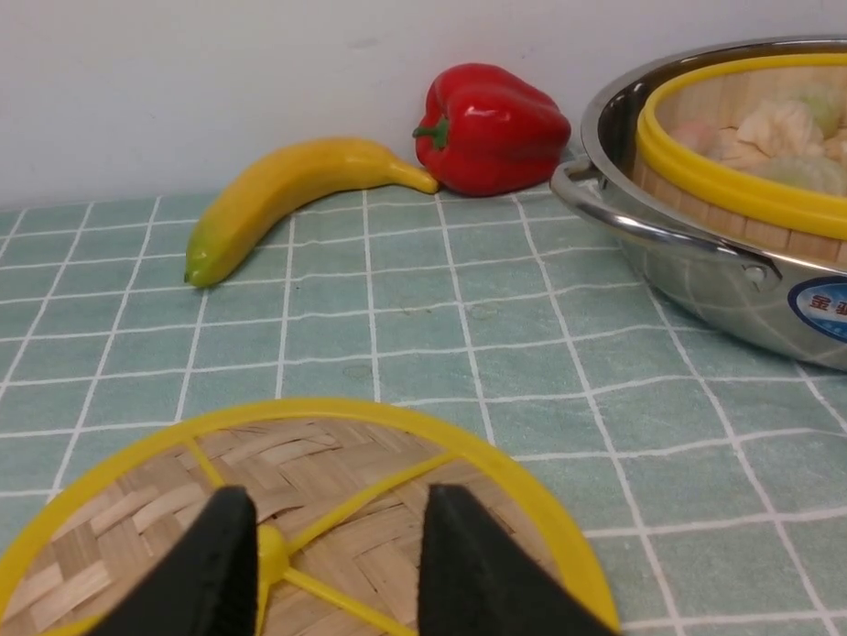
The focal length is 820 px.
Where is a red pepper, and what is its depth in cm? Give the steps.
Location: (487, 128)
Edges: (460, 194), (517, 78)
Span in pixels = √((517 - 460)² + (194 - 78)²) = 129 px
Actual span ≈ 7.7 cm
Depth = focal length × actual span / span in pixels = 820 × 7.7 / 129 = 48.9 cm
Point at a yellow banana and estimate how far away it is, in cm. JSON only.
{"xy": [290, 198], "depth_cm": 52.6}
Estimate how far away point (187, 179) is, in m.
0.583
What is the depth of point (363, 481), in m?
0.305
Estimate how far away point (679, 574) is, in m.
0.293
